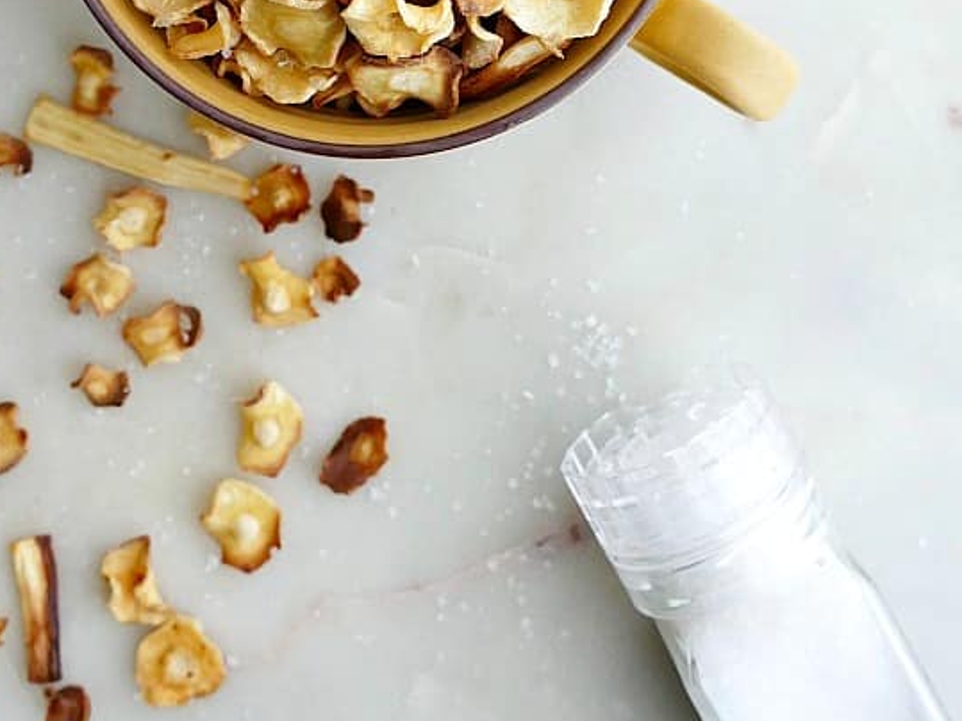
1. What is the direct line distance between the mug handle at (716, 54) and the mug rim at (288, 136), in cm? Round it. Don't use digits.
Eight centimetres
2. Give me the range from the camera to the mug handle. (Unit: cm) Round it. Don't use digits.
Forty-two centimetres
